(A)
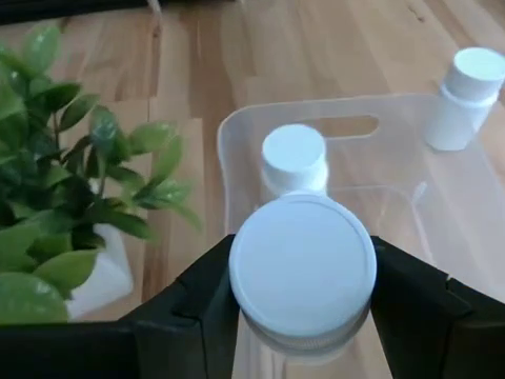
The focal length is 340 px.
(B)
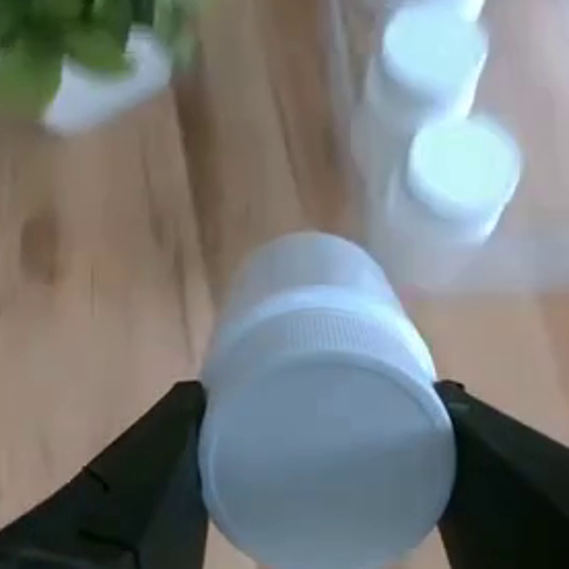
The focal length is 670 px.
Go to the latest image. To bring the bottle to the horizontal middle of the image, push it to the left.
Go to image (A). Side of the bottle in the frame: right.
